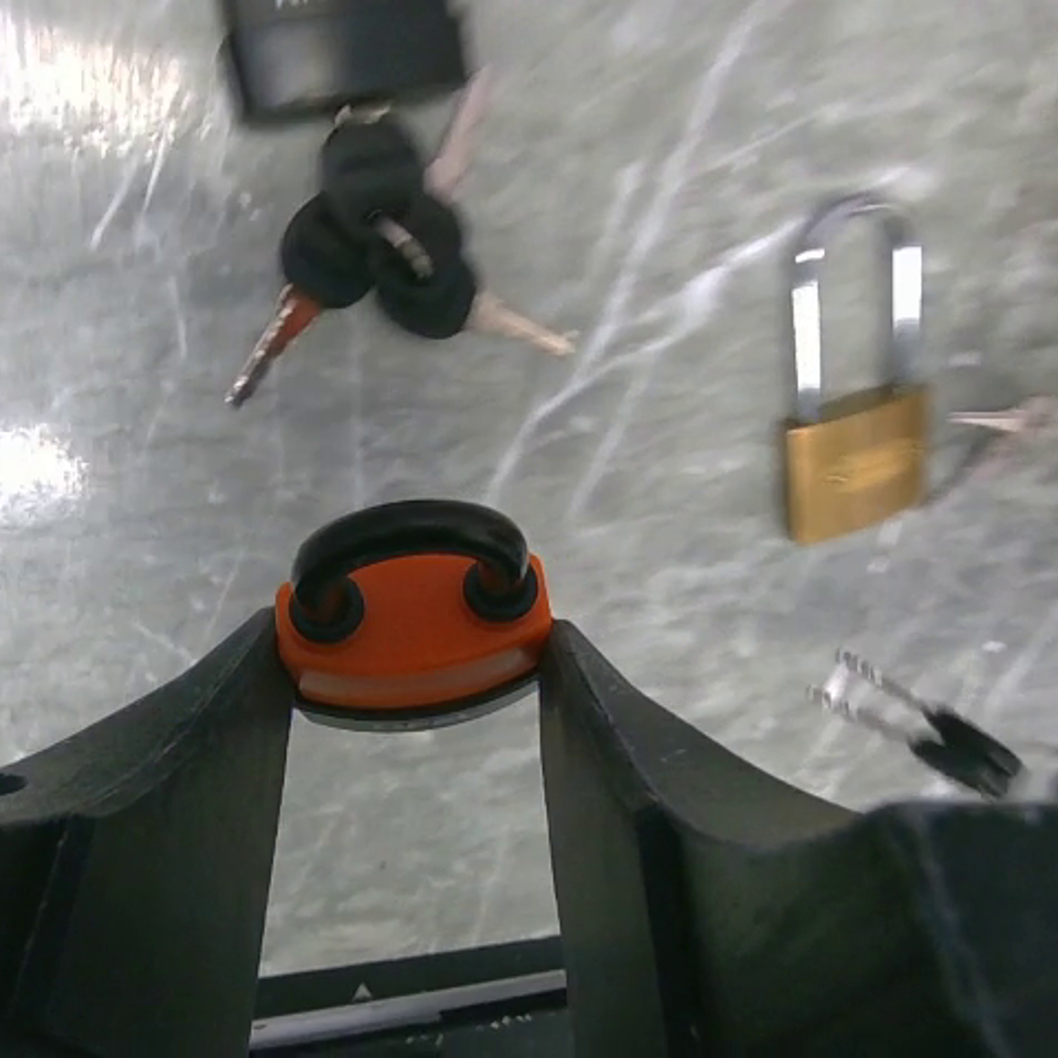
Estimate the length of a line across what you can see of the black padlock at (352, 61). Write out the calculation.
Physical size: about 5.5 cm
Endpoints: (223, 61), (466, 61)
Apparent size = 466 - 223 = 243 px
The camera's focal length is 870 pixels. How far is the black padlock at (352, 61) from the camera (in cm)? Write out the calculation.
Distance from the camera = focal length * physical size / apparent size = 870 * 5.5 / 243 = 19.7 cm
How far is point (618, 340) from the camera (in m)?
0.269
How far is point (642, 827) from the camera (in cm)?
6.7
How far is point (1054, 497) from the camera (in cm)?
36.1
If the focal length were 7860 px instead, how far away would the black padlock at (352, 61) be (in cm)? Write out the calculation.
Distance from the camera = focal length * physical size / apparent size = 7860 * 5.5 / 243 = 177.9 cm
